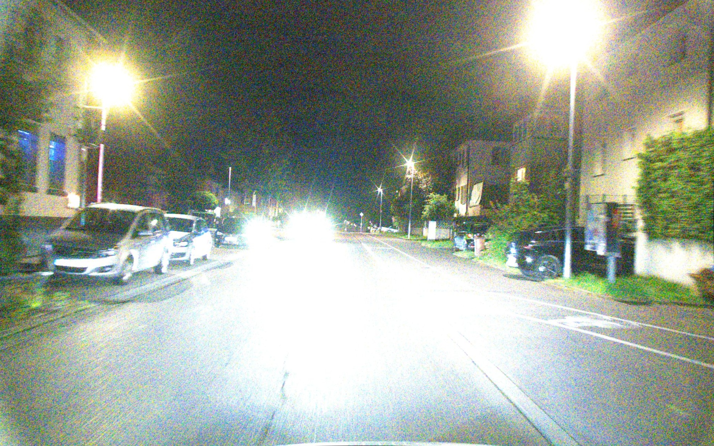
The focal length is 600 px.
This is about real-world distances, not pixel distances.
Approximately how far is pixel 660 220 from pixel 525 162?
18380mm

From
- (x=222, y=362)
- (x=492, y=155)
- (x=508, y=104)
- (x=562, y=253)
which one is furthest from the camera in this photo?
(x=508, y=104)

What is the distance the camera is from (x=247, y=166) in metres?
37.4

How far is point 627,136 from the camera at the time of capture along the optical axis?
832 inches

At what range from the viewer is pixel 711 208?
44.0 ft

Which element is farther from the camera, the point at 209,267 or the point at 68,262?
the point at 209,267

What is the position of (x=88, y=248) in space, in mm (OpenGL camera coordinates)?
(-5503, -563, -12044)

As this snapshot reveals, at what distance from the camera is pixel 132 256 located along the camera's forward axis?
514 inches

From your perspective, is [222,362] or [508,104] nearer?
[222,362]

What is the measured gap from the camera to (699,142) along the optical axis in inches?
545

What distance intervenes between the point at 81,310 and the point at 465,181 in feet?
138

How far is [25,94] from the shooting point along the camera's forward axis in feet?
29.9

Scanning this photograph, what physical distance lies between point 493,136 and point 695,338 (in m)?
40.0

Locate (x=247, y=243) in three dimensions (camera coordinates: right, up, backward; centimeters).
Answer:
(-541, -107, -2807)

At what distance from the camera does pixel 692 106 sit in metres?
17.1

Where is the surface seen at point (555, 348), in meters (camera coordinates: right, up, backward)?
(2.30, -1.47, -7.16)

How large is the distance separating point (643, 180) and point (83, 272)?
13793mm

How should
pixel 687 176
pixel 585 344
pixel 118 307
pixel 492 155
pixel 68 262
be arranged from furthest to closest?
pixel 492 155, pixel 687 176, pixel 68 262, pixel 118 307, pixel 585 344

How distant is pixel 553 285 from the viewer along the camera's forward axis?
14.8 m

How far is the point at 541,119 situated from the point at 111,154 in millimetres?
26051

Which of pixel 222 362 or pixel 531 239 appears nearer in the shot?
pixel 222 362

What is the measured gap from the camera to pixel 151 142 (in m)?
37.8

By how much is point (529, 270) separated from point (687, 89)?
6.78 m
